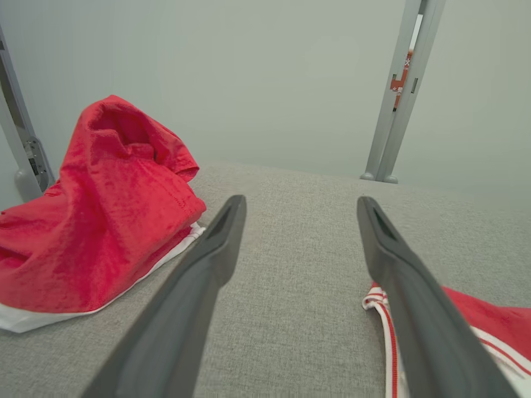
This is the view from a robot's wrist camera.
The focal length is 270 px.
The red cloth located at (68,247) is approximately one hundred eighty-seven millimetres in width.
